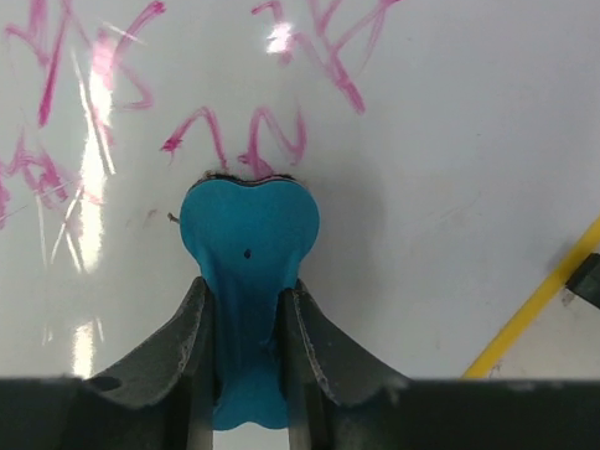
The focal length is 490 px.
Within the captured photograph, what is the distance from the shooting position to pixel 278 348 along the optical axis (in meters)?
0.124

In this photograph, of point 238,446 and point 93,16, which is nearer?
point 93,16

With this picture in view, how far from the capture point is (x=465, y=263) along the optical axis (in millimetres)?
151

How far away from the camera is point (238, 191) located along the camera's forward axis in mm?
123

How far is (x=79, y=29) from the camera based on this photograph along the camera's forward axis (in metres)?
0.128

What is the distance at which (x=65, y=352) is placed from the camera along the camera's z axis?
6.23 inches

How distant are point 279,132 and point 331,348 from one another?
6.9 cm

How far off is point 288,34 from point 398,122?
4.0cm

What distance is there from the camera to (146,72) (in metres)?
0.133

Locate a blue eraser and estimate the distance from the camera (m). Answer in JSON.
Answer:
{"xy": [247, 232], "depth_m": 0.123}

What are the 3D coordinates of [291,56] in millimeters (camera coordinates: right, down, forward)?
(-2, -47, 134)

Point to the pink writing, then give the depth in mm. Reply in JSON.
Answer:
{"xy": [50, 84], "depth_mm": 132}

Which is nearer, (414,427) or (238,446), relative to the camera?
(414,427)

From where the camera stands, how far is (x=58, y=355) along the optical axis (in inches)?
6.24

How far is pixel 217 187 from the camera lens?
12.3 cm

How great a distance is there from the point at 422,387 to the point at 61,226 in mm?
136

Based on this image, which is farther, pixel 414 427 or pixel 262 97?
pixel 262 97

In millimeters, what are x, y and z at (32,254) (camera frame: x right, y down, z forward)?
(-85, 9, 147)

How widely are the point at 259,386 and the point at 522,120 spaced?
4.07 inches
